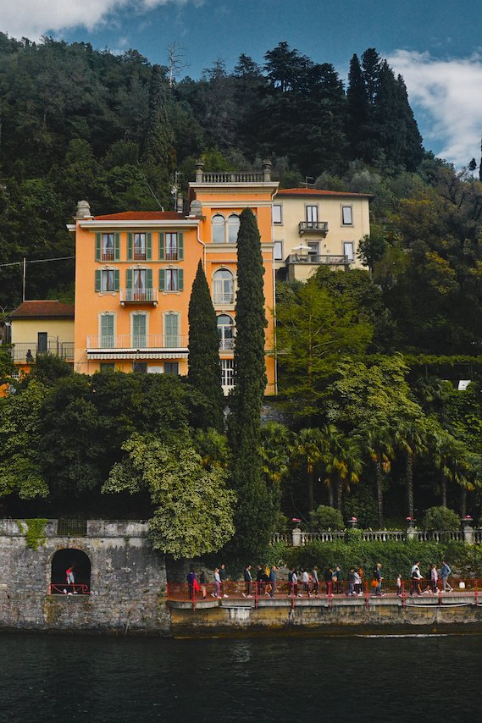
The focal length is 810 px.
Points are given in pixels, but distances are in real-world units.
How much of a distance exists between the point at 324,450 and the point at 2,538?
46.3ft

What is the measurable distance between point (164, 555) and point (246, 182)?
78.9 ft

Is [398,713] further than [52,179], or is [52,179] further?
[52,179]

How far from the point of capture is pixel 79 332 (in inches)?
1805

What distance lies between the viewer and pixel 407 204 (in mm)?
50769

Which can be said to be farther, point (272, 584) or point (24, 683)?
point (272, 584)

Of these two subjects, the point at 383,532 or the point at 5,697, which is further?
the point at 383,532

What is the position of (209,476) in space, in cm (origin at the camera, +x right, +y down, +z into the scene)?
(-127, 463, 3290)

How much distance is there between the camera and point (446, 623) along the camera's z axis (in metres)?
31.1

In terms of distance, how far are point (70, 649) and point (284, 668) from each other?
7.71 m

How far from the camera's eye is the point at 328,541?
1341 inches

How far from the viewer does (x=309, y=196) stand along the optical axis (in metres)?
66.5

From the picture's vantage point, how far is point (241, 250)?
38562 millimetres

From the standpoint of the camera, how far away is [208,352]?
123ft

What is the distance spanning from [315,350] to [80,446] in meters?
15.4

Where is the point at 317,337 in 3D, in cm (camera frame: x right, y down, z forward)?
(414, -133, 4392)

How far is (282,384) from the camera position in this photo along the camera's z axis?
4438cm

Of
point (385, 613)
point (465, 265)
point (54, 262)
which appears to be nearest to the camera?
point (385, 613)

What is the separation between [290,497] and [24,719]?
1912 cm

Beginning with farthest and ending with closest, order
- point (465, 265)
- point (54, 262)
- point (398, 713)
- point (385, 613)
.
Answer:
1. point (54, 262)
2. point (465, 265)
3. point (385, 613)
4. point (398, 713)

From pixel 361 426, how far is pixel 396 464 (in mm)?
3188

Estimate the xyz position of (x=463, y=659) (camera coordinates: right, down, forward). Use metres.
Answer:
(7.37, 9.86, 27.29)

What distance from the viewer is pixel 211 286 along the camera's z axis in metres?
46.4
